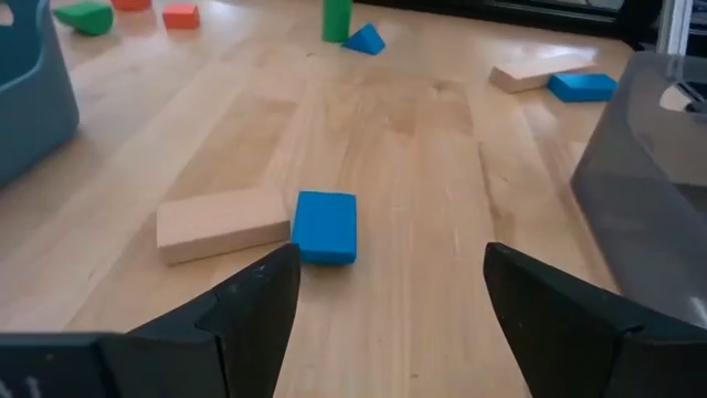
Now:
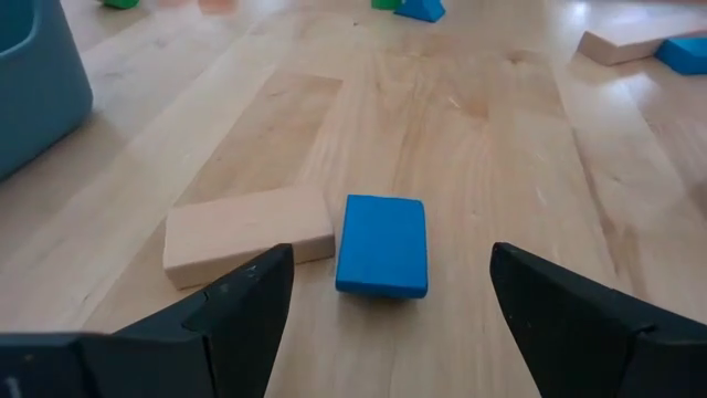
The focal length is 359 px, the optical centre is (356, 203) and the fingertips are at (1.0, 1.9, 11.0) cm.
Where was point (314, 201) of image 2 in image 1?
[273, 198]
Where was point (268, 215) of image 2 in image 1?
[239, 207]
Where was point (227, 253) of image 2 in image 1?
[209, 235]
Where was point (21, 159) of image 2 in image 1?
[19, 169]
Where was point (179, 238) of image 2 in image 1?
[169, 225]
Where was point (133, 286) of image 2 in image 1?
[130, 264]
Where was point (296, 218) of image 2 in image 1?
[260, 209]
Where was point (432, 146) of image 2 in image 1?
[368, 155]
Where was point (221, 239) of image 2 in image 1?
[203, 225]
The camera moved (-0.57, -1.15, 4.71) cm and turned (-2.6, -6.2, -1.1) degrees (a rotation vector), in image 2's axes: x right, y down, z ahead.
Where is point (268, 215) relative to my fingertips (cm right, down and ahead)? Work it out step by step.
Match in image 1: (239, 207)
Lens distortion: small
With the camera's turn undone = (239, 207) rotated by (2.6, 6.2, 1.1) degrees = (281, 189)
Parallax in y = 189 - 215 = -26 px
Pixels from centre = 189 - 203 = -14 px
Depth = (focal length * move down - pixels from centre * move ahead) / parallax = (359 * (-1.15) - (-14) * 4.71) / (-26) = (-412.85 - (-65.94)) / (-26) = -346.91 / (-26) = 13.3 cm
Right of the camera = (x - centre x) * depth / focal length = (268 - 356) * 13.3 / 359 = -3.3 cm
Down from the camera = (y - centre y) * depth / focal length = (215 - 203) * 13.3 / 359 = 0.4 cm
From the fingertips = (right, down, depth) - fingertips = (-3.3, 0.4, 13.3) - (1.0, 1.9, 11.0) = (-4.3, -1.5, 2.3) cm
Between the fingers? no
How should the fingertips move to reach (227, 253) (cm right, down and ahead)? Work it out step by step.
Match in image 1: (209, 235)
Lens distortion: small
With the camera's turn undone = (209, 235) rotated by (2.6, 6.2, 1.1) degrees = (253, 215)
Parallax in y = 215 - 253 = -38 px
Pixels from centre = 215 - 203 = 12 px
Depth = (focal length * move down - pixels from centre * move ahead) / parallax = (359 * (-1.15) - 12 * 4.71) / (-38) = (-412.85 - 56.52) / (-38) = -469.37 / (-38) = 12.4 cm
Right of the camera = (x - centre x) * depth / focal length = (227 - 356) * 12.4 / 359 = -4.5 cm
Down from the camera = (y - centre y) * depth / focal length = (253 - 203) * 12.4 / 359 = 1.7 cm
From the fingertips = (right, down, depth) - fingertips = (-4.5, 1.7, 12.4) - (1.0, 1.9, 11.0) = (-5.5, -0.2, 1.4) cm
Between the fingers? no
